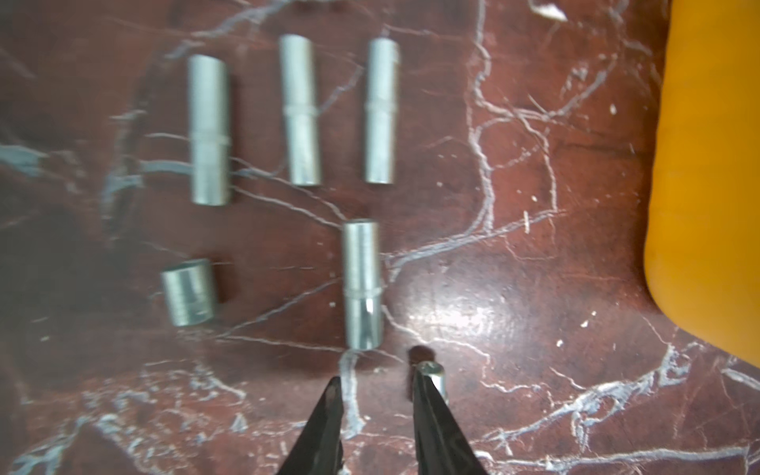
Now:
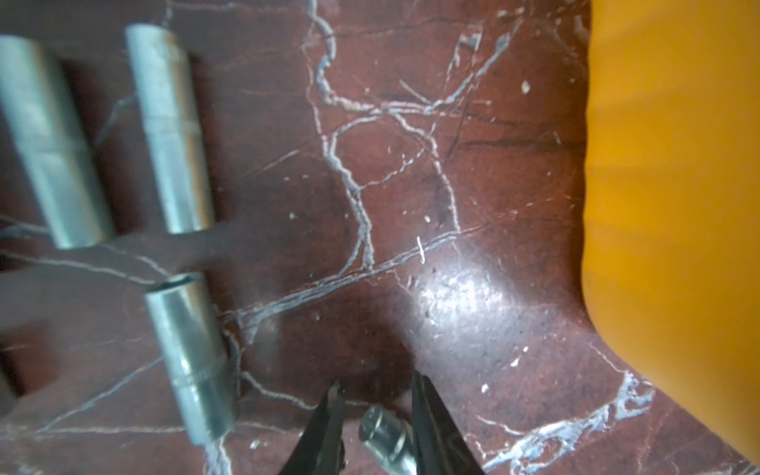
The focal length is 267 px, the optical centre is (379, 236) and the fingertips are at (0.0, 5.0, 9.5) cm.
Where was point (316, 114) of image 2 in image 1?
[468, 112]
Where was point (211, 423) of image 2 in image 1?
[363, 336]
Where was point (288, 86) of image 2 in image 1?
[453, 90]
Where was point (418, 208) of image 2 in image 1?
[528, 189]
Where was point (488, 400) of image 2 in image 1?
[561, 354]
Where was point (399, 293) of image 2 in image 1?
[506, 255]
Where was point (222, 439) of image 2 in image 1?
[354, 362]
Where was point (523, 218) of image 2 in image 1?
[602, 206]
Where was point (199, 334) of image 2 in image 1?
[371, 262]
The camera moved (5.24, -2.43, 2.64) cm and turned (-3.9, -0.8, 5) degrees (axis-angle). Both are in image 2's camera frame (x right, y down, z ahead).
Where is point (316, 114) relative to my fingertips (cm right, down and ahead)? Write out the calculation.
In image 1: (468, 112)
Lens distortion: small
With the camera's turn undone = (468, 112) rotated by (3.9, 0.8, -5) degrees = (463, 81)
Shift in x = 463 − 316 = 147 px
Pixels from centre = 463 − 379 = 84 px
Depth = (focal length × move right − pixels from centre × move ahead) / shift = (267 × 5.24 − 84 × 2.64) / 147 = (1399.08 − 221.76) / 147 = 1177.32 / 147 = 8.0 cm
Right of the camera ≈ -1.9 cm
Down from the camera ≈ -3.4 cm
Offset = (right, down, depth) − fingertips = (-1.9, -3.4, 8.0) − (0.0, 5.0, 9.5) = (-1.9, -8.4, -1.5) cm
Would closing now pinch that exact spot? no
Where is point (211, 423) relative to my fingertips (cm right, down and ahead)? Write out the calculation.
In image 1: (363, 336)
Lens distortion: small
With the camera's turn undone = (363, 336) rotated by (3.9, 0.8, -5) degrees = (375, 317)
Shift in x = 375 − 211 = 164 px
Pixels from centre = 375 − 379 = -4 px
Depth = (focal length × move right − pixels from centre × move ahead) / shift = (267 × 5.24 − (-4) × 2.64) / 164 = (1399.08 − (-10.56)) / 164 = 1409.64 / 164 = 8.6 cm
Right of the camera ≈ -5.4 cm
Down from the camera ≈ 5.7 cm
Offset = (right, down, depth) − fingertips = (-5.4, 5.7, 8.6) − (0.0, 5.0, 9.5) = (-5.4, 0.7, -0.9) cm
Would closing now pinch that exact spot? no
